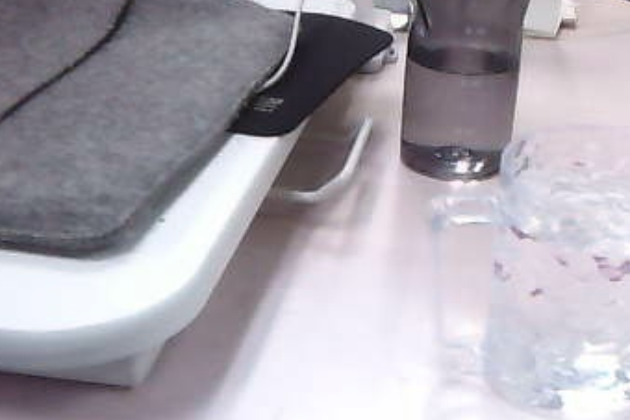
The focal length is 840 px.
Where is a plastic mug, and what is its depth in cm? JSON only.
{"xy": [588, 269], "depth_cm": 30.4}
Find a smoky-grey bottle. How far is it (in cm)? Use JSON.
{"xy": [471, 19], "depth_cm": 47.7}
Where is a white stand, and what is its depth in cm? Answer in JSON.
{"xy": [56, 306], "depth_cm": 29.7}
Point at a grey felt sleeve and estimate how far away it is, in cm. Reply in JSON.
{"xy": [21, 82], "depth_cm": 42.5}
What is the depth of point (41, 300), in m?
0.300
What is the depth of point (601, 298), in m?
0.311
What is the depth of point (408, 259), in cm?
44.6
